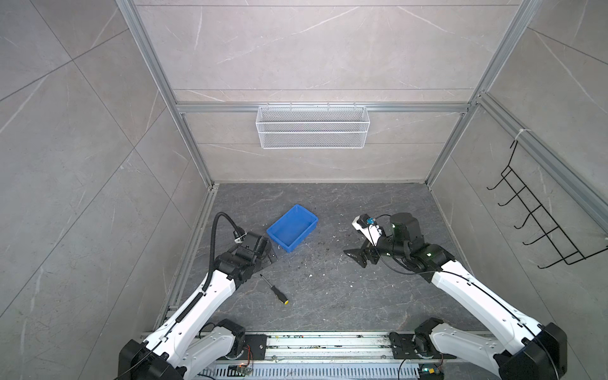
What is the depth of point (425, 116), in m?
0.993
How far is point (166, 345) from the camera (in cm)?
40.3
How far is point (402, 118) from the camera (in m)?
0.996
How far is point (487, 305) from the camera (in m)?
0.448
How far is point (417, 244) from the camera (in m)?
0.587
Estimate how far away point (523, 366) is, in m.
0.392
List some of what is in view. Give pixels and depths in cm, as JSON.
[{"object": "black wire hook rack", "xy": [562, 258], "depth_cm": 60.8}, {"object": "white wire mesh basket", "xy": [275, 131], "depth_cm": 95.9}, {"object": "aluminium frame profile", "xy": [129, 8], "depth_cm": 68.9}]
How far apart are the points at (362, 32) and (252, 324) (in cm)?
104.3
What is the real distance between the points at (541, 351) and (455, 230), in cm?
79.1
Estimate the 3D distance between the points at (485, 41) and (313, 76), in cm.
59.4
